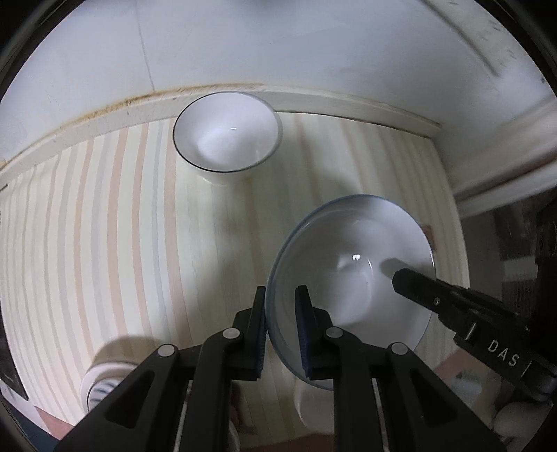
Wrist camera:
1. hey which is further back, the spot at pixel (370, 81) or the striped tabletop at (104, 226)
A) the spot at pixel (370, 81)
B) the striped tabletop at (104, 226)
A)
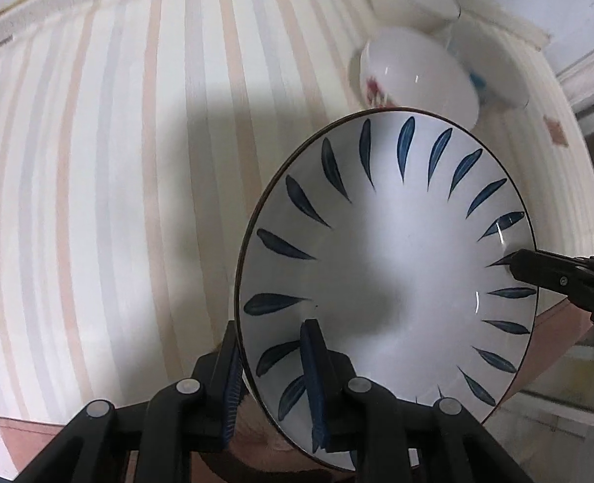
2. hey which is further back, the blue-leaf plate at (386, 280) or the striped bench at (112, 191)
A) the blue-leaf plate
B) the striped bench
B)
